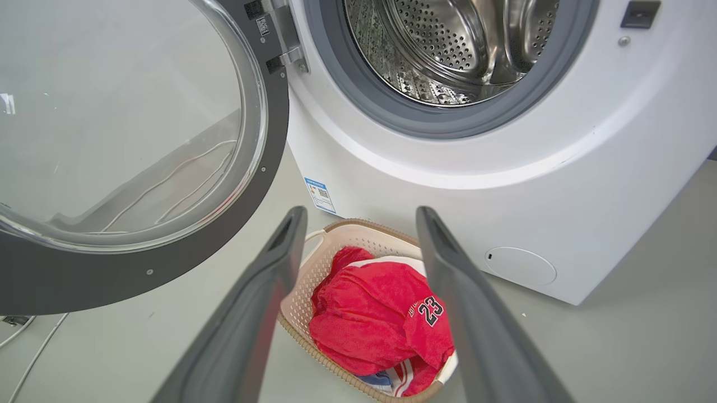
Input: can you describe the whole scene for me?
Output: a white front-loading washing machine stands on a pale grey floor with its round door swung open to the left. below it is a beige basket holding red clothing, including a piece with the number 23 on it. two dark gripper fingers reach in from the bottom of the view, on either side of the basket.
Input: Tell which is farther away: the basket near column 373, row 238 or point column 484, row 117.
Output: the basket near column 373, row 238
Input: How far back from the lens is point column 559, row 299? Roughly is fine.
Output: 523 millimetres
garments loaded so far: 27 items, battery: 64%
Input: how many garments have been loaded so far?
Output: 27 items have been loaded so far.
Input: Point column 209, row 119 vs point column 326, row 304, which is nearer the lens?
Output: point column 209, row 119
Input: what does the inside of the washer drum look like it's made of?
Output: shiny perforated metal
Input: How far are the basket near column 373, row 238 and point column 539, row 273 from each other? Roughly is fine.
Output: 300 millimetres
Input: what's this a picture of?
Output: it shows a robot gripper over a basket of red laundry in front of an open washing machine.
